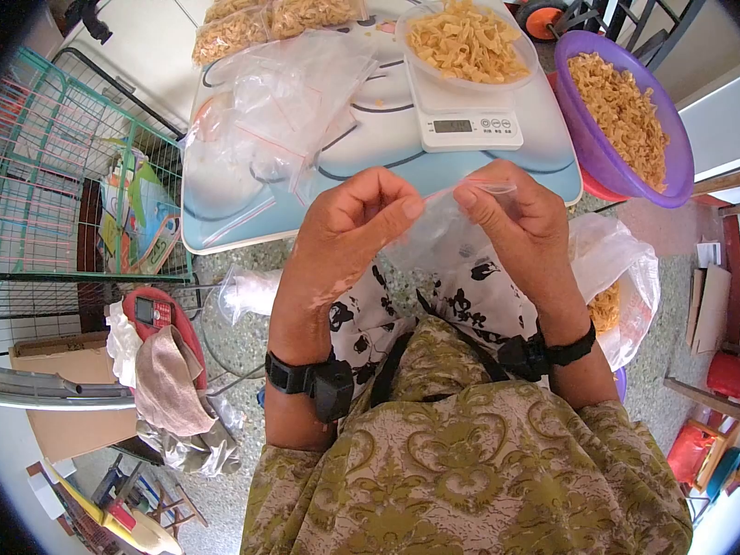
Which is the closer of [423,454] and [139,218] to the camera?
[423,454]

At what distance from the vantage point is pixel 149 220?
853 mm

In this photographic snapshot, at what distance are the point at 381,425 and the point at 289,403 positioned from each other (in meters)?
0.093

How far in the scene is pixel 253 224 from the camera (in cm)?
33.4

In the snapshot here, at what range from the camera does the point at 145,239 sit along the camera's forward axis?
0.896 metres

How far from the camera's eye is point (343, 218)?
0.205 meters

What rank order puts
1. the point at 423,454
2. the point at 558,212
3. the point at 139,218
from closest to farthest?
1. the point at 558,212
2. the point at 423,454
3. the point at 139,218

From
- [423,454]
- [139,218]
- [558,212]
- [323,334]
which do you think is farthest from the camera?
[139,218]

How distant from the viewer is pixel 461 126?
0.996 feet

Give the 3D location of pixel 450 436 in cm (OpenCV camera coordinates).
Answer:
(7.3, 14.7, 22.6)

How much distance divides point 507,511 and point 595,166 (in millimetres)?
505

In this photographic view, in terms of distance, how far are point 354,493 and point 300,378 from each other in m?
0.117

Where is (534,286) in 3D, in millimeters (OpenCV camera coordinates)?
(127, 7, 196)

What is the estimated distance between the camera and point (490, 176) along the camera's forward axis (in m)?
0.181

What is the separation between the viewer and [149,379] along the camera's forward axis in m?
0.415

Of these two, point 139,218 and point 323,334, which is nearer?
point 323,334

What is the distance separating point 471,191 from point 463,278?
0.228 m

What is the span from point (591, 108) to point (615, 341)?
1.510 ft

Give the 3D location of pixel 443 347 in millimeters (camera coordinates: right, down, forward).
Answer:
(98, 94, 368)

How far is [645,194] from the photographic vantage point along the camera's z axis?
0.859 feet

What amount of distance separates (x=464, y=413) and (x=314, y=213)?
223 mm

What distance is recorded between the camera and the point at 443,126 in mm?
306

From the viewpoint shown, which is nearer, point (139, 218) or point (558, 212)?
point (558, 212)
